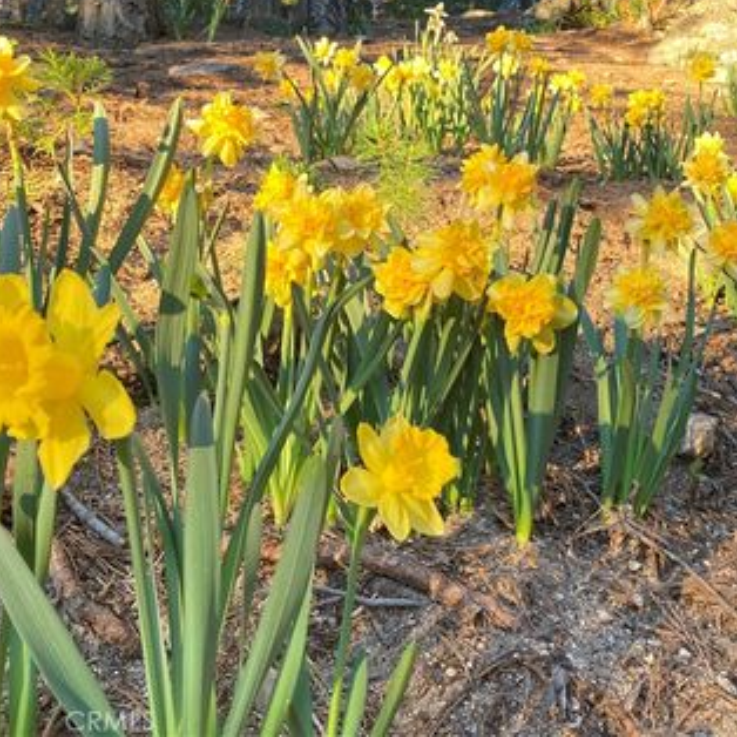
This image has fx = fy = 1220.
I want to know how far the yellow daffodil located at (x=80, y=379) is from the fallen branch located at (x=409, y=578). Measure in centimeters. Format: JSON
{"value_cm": 46.6}

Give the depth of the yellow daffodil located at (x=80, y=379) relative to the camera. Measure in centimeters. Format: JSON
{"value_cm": 62.3}

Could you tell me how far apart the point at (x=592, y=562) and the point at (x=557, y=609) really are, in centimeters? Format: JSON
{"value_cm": 8.2}

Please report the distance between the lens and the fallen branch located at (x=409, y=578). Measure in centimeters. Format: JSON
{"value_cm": 101.5}

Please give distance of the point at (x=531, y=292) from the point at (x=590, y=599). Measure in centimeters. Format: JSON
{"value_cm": 26.4}

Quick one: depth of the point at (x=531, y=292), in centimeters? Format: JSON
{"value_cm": 99.1}

